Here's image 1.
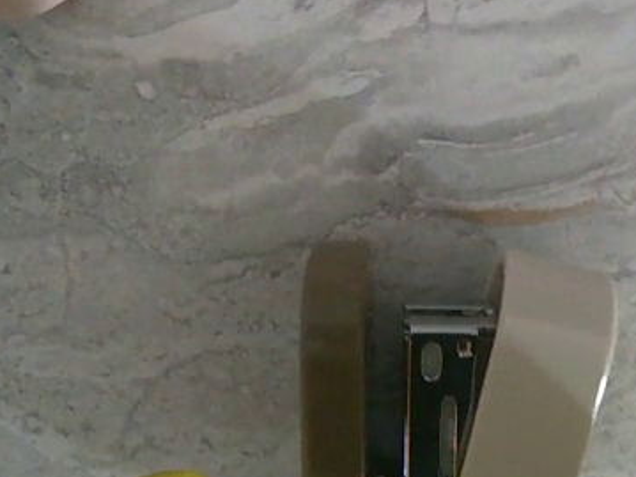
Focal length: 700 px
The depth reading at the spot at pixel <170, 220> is 11.5 centimeters.
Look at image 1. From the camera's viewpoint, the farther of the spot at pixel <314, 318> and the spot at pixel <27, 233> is the spot at pixel <27, 233>.
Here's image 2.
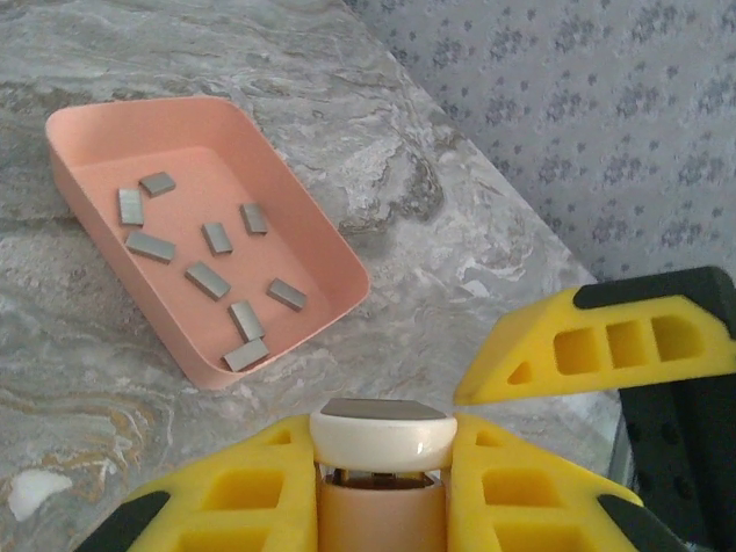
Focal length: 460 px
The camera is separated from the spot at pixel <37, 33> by 32.3 centimeters.
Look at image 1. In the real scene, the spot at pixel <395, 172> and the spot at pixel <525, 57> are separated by 2.6 centimeters, point to point.
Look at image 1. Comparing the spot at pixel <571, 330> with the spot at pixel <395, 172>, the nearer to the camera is the spot at pixel <571, 330>.
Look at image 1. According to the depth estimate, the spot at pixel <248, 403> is 11.9 centimeters from the camera.
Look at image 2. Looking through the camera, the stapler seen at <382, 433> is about 7.2 centimeters away.
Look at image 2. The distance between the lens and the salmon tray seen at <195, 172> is 33.1 centimeters.
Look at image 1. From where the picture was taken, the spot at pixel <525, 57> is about 10.2 centimeters away.
